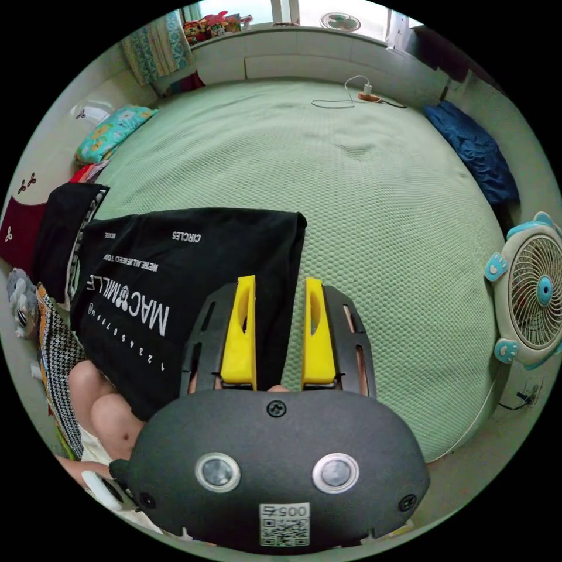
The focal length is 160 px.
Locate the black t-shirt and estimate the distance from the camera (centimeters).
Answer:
(175, 281), 20.3 centimeters

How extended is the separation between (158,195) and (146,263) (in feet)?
0.531

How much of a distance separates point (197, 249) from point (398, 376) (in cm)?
33.3

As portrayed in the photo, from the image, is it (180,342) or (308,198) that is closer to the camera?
(180,342)

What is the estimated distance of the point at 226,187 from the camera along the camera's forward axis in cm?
24.2

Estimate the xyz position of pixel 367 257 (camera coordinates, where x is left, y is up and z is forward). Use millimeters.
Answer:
(-113, 36, 198)

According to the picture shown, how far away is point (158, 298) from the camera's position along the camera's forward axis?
19.9cm

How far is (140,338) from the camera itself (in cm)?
18.7

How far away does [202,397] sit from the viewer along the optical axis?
0.046 meters

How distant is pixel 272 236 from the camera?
0.201m

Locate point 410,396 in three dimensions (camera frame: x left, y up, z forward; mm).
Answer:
(-184, -161, 159)

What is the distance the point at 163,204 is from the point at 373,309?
0.402 m

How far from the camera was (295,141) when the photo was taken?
27.0 cm

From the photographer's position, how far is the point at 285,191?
0.752ft

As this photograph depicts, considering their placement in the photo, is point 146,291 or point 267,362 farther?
point 146,291

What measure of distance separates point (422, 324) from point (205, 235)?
338 millimetres

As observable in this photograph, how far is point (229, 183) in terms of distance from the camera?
0.244m
